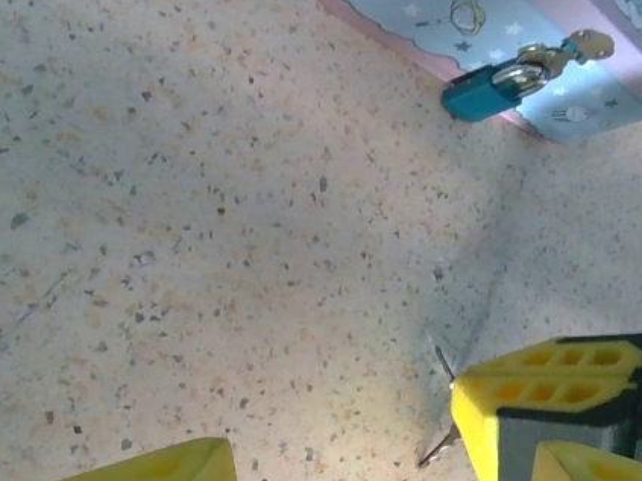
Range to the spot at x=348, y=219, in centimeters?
~21.2 centimeters
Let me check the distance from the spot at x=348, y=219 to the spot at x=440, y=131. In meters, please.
~0.070 meters
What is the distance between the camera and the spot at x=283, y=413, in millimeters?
~184 millimeters
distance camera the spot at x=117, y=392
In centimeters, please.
~15.6 centimeters
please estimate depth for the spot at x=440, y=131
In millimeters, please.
~252 millimeters
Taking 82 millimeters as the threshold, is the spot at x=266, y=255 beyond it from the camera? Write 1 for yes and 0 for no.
1
